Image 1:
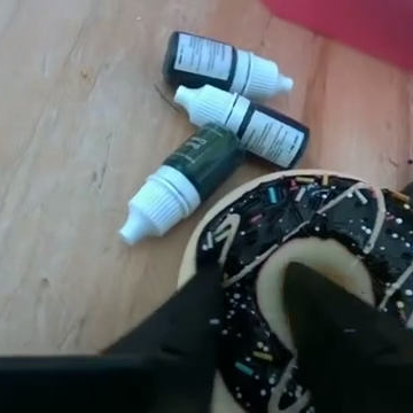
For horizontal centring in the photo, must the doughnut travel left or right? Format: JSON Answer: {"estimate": "left"}
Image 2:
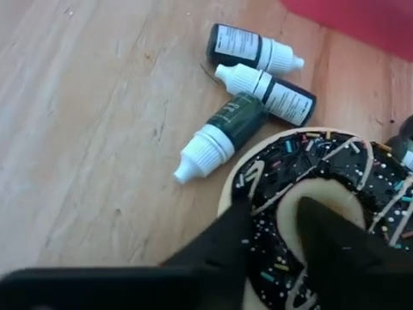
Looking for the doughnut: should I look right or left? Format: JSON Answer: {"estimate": "right"}
